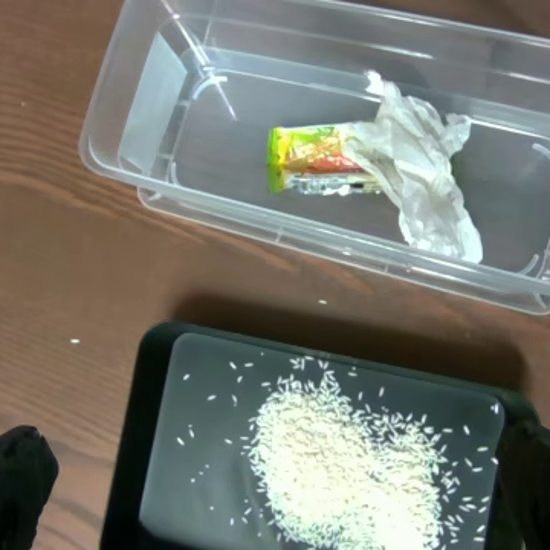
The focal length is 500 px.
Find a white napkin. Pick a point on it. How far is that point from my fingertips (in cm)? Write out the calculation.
Where the fingertips would meet: pixel (264, 451), depth ≈ 9.5 cm
White napkin: pixel (404, 145), depth ≈ 31.9 cm
Ahead = object depth − fingertip depth = 31.9 − 9.5 = 22.4 cm
Right of the fingertips ≈ 8.8 cm
Down from the fingertips ≈ -11.7 cm
Distance = √(ahead² + right² + down²) = √(22.4² + 8.8² + (-11.7)²) = 26.8 cm
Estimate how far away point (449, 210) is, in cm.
32.4
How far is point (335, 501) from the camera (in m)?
0.36
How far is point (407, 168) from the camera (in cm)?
32.2
